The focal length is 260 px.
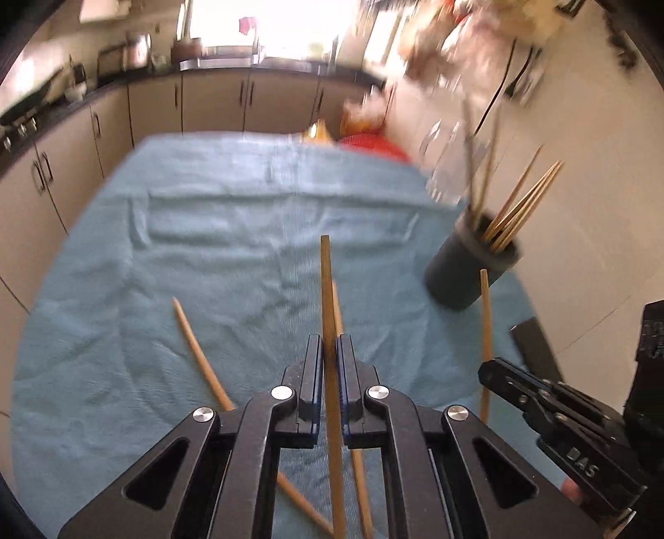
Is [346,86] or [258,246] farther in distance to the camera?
[346,86]

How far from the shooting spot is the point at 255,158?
39.0 cm

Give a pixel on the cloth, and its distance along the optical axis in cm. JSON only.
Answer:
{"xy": [207, 248], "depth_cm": 24.8}

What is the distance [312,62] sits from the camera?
126.5 centimetres

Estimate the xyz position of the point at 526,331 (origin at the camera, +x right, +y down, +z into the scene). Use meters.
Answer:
(0.281, 0.079, 0.280)

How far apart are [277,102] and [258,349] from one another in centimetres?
134.9

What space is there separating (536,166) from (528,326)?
380 millimetres

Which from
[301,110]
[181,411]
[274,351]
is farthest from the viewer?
[301,110]

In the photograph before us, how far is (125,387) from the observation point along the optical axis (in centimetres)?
14.0

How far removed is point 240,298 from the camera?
0.223 metres

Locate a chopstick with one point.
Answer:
(325, 290)

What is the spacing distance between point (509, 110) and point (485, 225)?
0.487 metres

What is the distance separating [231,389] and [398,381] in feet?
0.464

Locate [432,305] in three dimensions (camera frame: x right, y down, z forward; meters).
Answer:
(0.118, 0.034, 0.278)

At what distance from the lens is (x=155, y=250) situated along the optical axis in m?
0.228

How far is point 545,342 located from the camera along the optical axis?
272 millimetres

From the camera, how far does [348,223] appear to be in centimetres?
33.0

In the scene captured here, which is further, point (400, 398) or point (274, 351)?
point (274, 351)

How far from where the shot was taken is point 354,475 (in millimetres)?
146
